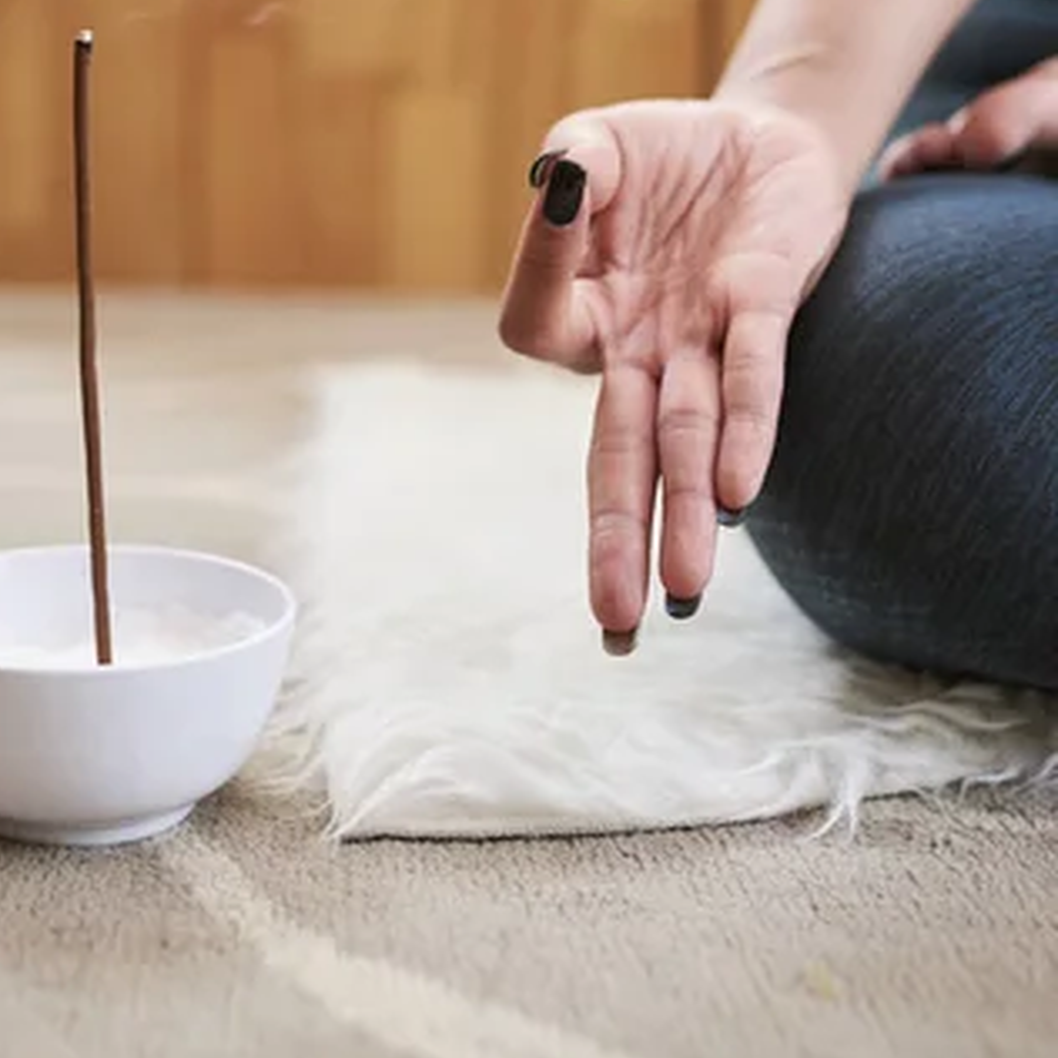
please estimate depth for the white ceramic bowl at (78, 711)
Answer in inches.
38.9 inches
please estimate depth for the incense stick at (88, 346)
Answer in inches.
39.9 inches
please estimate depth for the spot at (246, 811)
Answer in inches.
41.4 inches
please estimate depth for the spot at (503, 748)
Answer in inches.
42.1 inches
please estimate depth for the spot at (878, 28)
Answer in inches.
44.9 inches
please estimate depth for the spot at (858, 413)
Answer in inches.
42.8 inches
